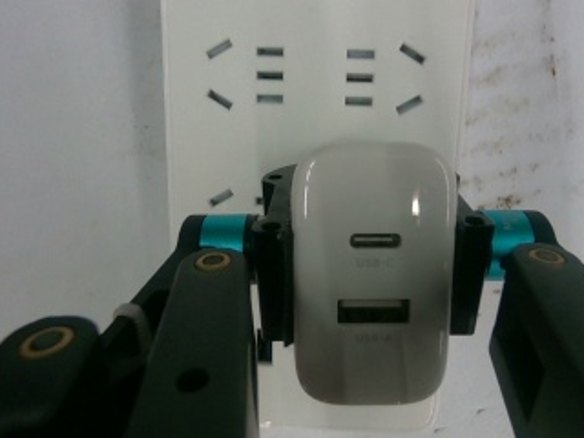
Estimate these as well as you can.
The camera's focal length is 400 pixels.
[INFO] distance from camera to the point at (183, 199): 0.12 metres
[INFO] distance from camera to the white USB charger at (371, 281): 0.08 metres
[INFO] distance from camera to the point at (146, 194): 0.15 metres
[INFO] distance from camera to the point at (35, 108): 0.15 metres
